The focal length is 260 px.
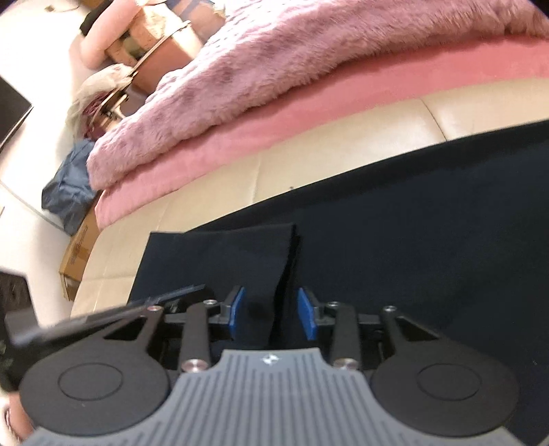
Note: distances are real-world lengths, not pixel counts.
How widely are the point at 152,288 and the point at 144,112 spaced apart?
1.158ft

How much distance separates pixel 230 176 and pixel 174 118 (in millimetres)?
168

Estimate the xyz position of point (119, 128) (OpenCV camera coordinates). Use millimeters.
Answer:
(-356, -239, 487)

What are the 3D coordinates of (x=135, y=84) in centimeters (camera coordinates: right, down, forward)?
(-106.0, -112.9, 154.4)

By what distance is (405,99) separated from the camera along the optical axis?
0.713ft

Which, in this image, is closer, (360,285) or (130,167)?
(360,285)

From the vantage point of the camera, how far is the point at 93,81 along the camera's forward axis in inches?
39.97

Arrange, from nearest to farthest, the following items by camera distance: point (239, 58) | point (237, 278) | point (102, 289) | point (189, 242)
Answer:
point (237, 278) → point (189, 242) → point (239, 58) → point (102, 289)

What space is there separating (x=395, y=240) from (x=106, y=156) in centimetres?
59.4

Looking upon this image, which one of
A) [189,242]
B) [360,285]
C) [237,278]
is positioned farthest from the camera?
[189,242]

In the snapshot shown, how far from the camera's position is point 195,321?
0.08 m

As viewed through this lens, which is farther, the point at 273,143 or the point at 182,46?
the point at 182,46

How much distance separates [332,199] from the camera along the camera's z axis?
0.20 m

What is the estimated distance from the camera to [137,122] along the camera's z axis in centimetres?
41.9

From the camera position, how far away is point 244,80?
1.010ft

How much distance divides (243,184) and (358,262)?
180mm

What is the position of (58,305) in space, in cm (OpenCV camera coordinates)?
(-119.1, 41.8, 101.5)

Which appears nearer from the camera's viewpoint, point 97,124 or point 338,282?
point 338,282

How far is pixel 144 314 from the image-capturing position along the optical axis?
0.08 meters

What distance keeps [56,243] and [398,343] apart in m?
1.61

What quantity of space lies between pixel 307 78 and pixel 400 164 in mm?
190

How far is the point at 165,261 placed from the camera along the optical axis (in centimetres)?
26.3

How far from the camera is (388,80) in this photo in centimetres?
23.4
